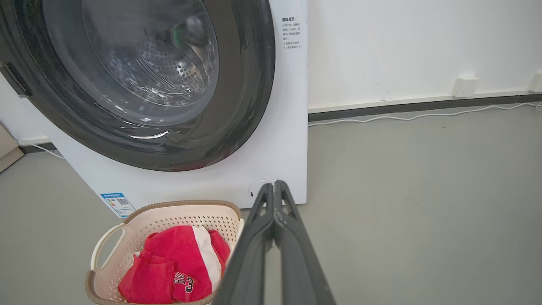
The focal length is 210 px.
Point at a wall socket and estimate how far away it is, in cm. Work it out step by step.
Pixel: (464, 86)
Edges: (460, 97), (470, 73)
Size in the image = sqrt((470 - 460)^2 + (97 - 73)^2) = 26 px
Real size: about 9.9 cm
Depth = focal length * real size / size in the image = 210 * 9.9 / 26 = 80.0 cm
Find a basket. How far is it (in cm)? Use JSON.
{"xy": [170, 217], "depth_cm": 49.9}
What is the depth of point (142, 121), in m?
0.413
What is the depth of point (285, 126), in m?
0.428
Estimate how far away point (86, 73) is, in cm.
37.2
